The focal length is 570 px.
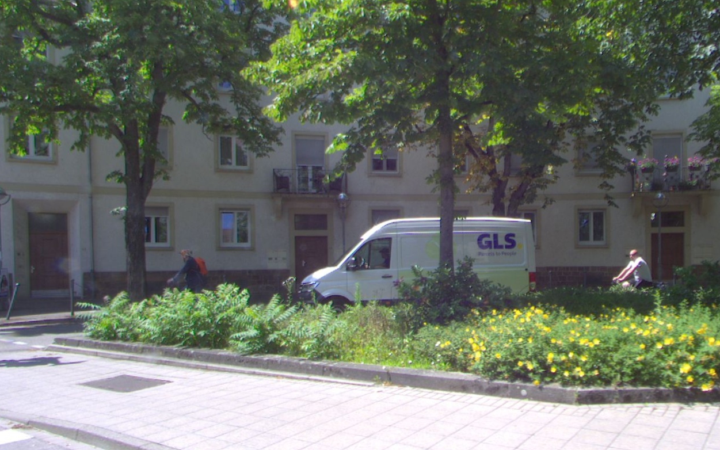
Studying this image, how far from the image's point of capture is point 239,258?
23.8 m

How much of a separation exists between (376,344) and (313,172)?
17.2 metres

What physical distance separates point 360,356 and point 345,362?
41 cm

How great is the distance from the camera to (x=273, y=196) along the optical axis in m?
24.1

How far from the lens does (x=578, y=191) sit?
23.7m

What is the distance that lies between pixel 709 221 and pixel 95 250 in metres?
24.3

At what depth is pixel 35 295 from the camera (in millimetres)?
22471

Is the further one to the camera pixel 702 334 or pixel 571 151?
pixel 571 151

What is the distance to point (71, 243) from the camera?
2283cm

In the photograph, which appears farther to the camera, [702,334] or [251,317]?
[251,317]

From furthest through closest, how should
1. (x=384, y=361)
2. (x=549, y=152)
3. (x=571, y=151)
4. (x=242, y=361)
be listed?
(x=571, y=151), (x=549, y=152), (x=242, y=361), (x=384, y=361)

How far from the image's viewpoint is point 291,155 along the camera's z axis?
2443cm

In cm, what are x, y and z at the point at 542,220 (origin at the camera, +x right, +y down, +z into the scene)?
(798, -22, 2399)

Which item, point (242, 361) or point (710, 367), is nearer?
point (710, 367)

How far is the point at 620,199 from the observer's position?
23.3m

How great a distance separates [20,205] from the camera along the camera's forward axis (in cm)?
2209

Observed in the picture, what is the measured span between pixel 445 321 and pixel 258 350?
2.73 meters

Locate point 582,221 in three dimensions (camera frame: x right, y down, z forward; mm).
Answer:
(9937, -174, 24232)

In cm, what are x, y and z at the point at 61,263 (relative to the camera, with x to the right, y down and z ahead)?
(-1106, 145, 2289)

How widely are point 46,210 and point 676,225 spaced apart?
25.9 metres

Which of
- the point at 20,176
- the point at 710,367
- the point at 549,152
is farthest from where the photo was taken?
the point at 20,176

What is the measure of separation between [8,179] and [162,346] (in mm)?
15693

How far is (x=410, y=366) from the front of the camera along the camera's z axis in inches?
259
